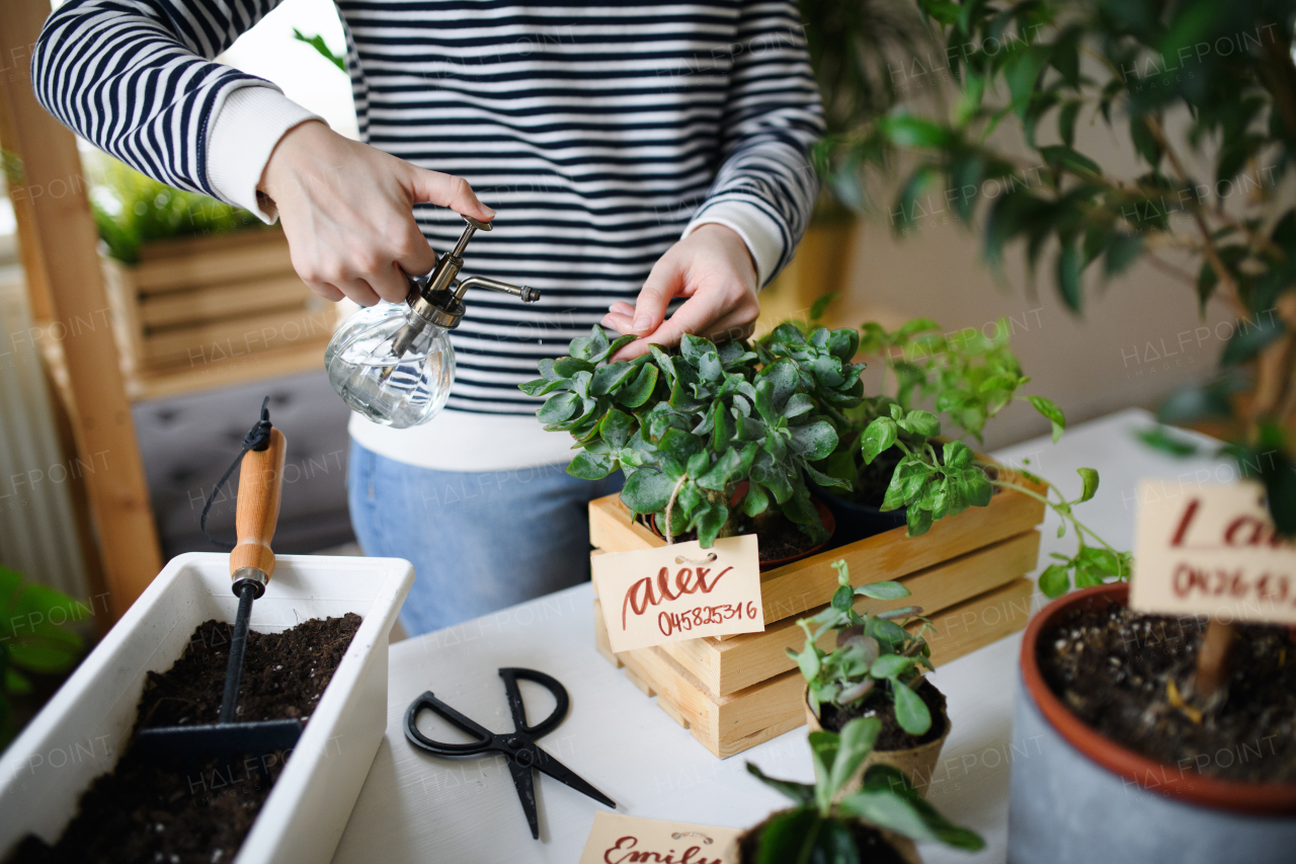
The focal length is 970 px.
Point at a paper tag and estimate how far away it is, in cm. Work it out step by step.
Pixel: (680, 592)
Endpoints: (600, 600), (759, 581)
Size in the image = sqrt((759 - 600)^2 + (600 - 581)^2) = 160 px
Physical size: about 8.9 cm
Distance from the camera = focal length * physical size / size in the image = 970 * 8.9 / 160 = 54.0 cm
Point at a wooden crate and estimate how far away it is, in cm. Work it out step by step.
Pixel: (761, 664)
Endpoints: (629, 673), (1037, 551)
Size in the image = sqrt((1037 - 629)^2 + (673 - 551)^2) = 426 px
Physical size: about 25.5 cm
Distance from the camera = focal length * physical size / size in the image = 970 * 25.5 / 426 = 58.1 cm
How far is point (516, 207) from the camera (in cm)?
73.2
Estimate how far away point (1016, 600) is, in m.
0.656
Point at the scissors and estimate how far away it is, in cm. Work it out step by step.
Pixel: (509, 740)
Endpoints: (413, 702), (616, 803)
Size in the image = sqrt((616 - 413)^2 + (803 - 702)^2) = 227 px
Physical size: about 12.8 cm
Distance from the camera = focal length * physical size / size in the image = 970 * 12.8 / 227 = 54.7 cm
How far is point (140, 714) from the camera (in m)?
0.494
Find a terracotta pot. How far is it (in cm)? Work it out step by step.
Pixel: (790, 559)
Endpoints: (642, 521), (831, 536)
Size in the image = sqrt((831 - 642)^2 + (536 - 521)^2) = 190 px
Physical size: about 11.9 cm
Distance from the camera = focal length * physical size / size in the image = 970 * 11.9 / 190 = 60.8 cm
